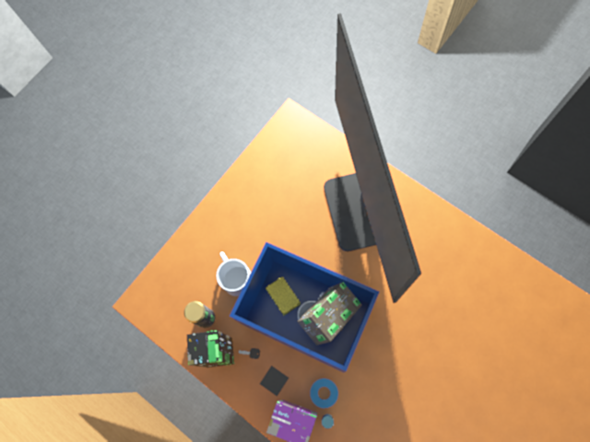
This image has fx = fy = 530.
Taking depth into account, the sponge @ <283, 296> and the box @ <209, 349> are 0.27 meters apart.
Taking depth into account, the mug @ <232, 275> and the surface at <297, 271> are 0.18 meters apart.
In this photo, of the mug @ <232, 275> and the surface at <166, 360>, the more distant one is the surface at <166, 360>.
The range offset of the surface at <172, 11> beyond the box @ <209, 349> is 1.52 meters.
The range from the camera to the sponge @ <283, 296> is 1.39 meters.
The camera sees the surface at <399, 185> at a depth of 1.50 meters.
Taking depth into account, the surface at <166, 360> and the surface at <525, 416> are 1.42 meters apart.
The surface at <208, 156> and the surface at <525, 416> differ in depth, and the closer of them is the surface at <525, 416>.
